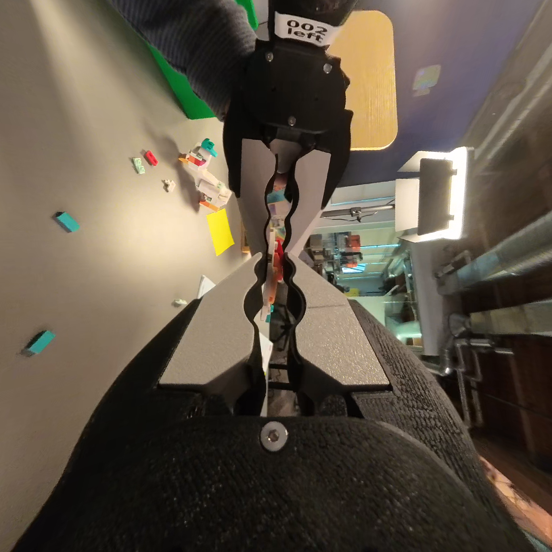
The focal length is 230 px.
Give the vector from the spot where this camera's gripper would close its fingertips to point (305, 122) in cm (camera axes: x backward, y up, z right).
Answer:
(-0.8, 9.4, 2.1)

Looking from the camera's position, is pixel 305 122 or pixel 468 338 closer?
pixel 305 122

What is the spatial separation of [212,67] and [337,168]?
0.444ft

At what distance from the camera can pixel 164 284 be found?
0.306m

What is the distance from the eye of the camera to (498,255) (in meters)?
2.792

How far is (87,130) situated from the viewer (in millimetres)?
219

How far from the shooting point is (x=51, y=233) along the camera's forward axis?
0.618 ft

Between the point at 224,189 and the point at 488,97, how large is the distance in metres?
2.067

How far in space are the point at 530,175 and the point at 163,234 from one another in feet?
13.871

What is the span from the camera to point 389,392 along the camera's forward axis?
6.2 cm

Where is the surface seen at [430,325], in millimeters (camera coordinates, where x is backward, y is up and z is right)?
(-4540, -972, 3035)

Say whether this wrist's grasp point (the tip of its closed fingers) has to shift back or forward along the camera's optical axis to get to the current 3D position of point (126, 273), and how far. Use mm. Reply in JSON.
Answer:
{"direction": "forward", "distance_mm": 100}

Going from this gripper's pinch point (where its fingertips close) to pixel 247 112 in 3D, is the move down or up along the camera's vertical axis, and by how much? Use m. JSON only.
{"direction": "up", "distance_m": 0.100}

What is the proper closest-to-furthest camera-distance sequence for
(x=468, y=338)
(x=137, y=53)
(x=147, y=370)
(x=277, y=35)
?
1. (x=147, y=370)
2. (x=277, y=35)
3. (x=137, y=53)
4. (x=468, y=338)

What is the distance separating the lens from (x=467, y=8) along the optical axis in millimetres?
1096

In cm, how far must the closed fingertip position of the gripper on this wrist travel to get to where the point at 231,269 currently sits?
35.6

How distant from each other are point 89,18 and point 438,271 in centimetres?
532.8

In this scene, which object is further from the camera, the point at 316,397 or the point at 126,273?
the point at 126,273

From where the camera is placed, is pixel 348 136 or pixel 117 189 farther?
pixel 117 189

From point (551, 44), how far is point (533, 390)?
3808 mm

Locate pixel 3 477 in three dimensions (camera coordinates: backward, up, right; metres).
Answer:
(-0.156, -0.136, -0.184)

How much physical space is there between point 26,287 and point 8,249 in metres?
0.028

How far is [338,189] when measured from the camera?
4.942 m

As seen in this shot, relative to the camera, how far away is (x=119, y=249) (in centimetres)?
24.5

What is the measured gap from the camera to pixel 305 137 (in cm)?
16.8

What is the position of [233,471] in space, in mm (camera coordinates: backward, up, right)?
(-45, -38, -8)

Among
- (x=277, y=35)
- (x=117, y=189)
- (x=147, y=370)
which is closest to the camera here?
(x=147, y=370)
